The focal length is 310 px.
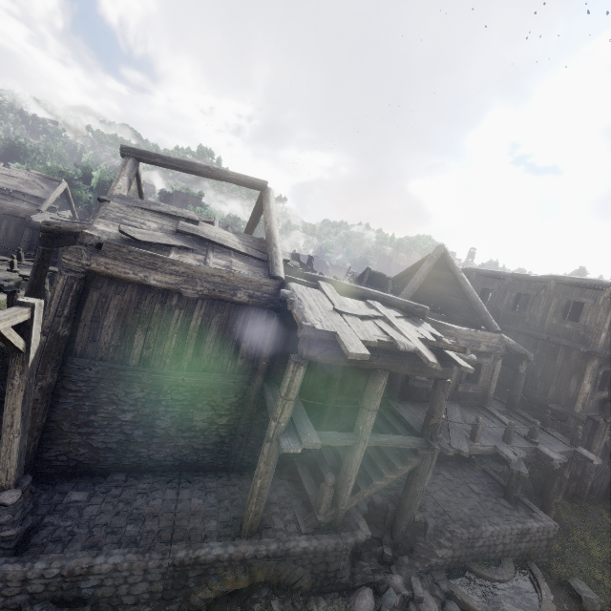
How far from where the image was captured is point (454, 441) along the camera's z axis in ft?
29.3

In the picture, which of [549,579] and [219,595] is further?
[549,579]

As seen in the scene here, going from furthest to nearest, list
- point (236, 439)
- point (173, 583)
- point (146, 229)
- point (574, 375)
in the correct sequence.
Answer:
1. point (574, 375)
2. point (236, 439)
3. point (146, 229)
4. point (173, 583)

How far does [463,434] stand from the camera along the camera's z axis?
9.46 metres

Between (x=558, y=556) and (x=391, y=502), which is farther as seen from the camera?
(x=558, y=556)

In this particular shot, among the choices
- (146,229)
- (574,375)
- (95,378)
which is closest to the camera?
(95,378)

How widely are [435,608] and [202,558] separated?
5966mm

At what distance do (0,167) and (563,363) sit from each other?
4090cm

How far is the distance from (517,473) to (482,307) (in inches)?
240

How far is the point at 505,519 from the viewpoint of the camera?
32.5 feet

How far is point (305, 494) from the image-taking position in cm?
901

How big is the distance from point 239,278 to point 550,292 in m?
15.3

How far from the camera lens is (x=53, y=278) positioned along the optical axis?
23.0 m

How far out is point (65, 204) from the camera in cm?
3344

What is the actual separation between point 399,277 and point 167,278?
1369 cm

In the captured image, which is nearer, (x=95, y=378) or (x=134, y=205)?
(x=95, y=378)

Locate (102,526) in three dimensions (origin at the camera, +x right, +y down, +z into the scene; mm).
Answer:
(-4438, 4835, 6684)

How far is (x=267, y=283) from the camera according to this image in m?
8.45

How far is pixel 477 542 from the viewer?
9.02 meters

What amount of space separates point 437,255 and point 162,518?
14438mm

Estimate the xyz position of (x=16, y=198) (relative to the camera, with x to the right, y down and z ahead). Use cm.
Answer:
(-2266, -843, 2397)

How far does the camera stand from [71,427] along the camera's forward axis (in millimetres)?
7527

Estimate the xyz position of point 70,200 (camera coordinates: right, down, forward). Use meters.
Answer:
(-22.44, -10.06, 29.12)
